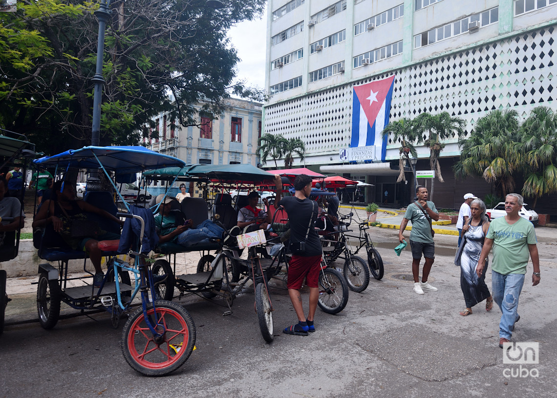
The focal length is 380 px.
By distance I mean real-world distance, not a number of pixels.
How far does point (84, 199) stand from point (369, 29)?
34.8m

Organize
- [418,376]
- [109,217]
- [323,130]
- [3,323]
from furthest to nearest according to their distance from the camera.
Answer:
[323,130], [109,217], [3,323], [418,376]

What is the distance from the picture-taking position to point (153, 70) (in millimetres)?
13383

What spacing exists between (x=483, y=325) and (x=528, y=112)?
25.0 meters

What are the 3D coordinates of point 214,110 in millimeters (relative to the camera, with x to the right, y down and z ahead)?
(-3057, -4208, 18172)

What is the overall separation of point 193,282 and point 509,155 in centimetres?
2171

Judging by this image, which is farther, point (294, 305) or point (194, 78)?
point (194, 78)

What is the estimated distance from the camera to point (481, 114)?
89.5 feet

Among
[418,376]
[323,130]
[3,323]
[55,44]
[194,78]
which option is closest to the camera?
[418,376]

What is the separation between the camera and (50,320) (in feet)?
16.0

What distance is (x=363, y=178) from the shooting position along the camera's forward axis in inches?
1588

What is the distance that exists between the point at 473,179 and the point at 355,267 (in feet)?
85.6

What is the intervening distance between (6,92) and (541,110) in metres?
25.2

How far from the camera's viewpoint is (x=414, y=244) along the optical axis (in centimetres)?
689

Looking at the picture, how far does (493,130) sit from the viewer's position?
23047 mm

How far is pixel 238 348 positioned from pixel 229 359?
12.0 inches

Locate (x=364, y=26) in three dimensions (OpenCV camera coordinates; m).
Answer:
(8.11, -16.23, 35.94)

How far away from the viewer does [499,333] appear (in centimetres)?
471

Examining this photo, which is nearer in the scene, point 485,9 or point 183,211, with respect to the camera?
point 183,211

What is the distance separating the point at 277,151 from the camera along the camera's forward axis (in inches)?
1642

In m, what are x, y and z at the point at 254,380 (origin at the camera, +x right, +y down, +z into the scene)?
(-0.23, 1.73, 3.64)

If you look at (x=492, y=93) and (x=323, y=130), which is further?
(x=323, y=130)

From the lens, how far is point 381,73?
112 ft
